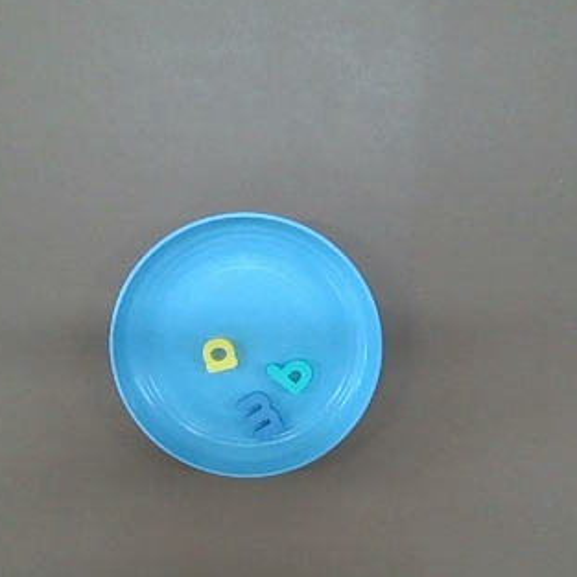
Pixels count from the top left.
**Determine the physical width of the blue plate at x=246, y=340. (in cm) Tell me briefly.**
19.6 centimeters

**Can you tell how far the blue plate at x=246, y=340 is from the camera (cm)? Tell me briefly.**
Around 53.7 centimeters.

